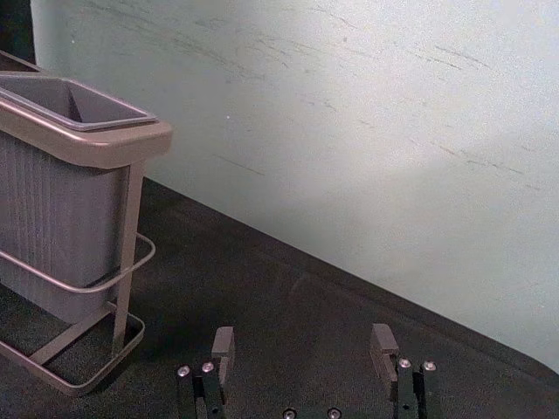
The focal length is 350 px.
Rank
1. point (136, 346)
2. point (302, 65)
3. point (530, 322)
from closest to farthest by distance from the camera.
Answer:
point (136, 346) → point (302, 65) → point (530, 322)

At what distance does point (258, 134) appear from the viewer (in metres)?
0.707

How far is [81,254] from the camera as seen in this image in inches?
6.86

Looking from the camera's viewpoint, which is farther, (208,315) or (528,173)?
(528,173)

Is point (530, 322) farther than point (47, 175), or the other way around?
point (530, 322)

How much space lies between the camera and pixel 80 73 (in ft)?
2.596

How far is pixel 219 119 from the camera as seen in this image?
0.721m

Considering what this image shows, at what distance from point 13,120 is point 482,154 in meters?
0.651

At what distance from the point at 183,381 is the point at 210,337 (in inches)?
6.45

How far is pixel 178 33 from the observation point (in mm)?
684

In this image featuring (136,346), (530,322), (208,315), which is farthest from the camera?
(530,322)

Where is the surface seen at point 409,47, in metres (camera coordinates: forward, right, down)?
(0.570, 0.217, -0.272)

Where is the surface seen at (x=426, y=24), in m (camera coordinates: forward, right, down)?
(0.551, 0.239, -0.301)

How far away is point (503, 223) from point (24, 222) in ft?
2.305

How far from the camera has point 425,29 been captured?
21.79 inches

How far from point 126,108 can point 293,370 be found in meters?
0.231

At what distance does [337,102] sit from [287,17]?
0.175 meters

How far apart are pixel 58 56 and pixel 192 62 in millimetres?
360

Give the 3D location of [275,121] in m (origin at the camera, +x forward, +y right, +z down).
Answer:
(0.686, -0.007, -0.177)

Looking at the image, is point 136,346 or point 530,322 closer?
point 136,346

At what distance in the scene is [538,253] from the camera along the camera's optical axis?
62.3 centimetres

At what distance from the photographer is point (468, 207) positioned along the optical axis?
24.89 inches

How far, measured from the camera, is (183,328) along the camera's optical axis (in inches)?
11.06
